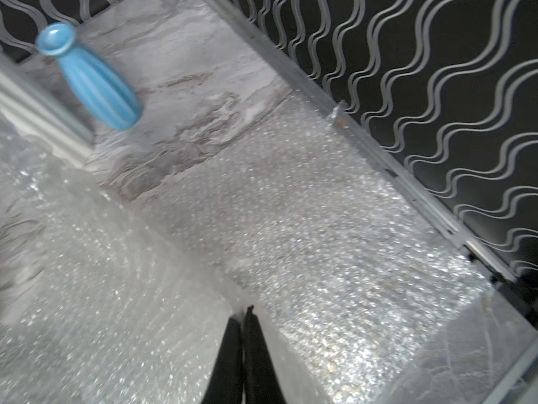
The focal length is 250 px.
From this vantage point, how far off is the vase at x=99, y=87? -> around 28.2 centimeters
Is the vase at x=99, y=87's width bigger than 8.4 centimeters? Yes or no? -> no
